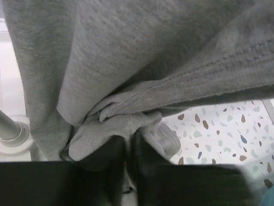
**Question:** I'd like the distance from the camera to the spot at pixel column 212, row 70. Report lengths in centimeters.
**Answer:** 6.7 cm

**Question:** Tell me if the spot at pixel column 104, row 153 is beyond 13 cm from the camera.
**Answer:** No

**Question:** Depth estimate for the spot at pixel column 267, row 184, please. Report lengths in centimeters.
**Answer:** 35.7 cm

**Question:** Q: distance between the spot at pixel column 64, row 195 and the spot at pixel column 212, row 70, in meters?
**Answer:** 0.064 m

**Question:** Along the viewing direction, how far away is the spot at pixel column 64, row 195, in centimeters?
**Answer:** 3.0 cm

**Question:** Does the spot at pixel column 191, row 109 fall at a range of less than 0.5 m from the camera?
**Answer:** Yes

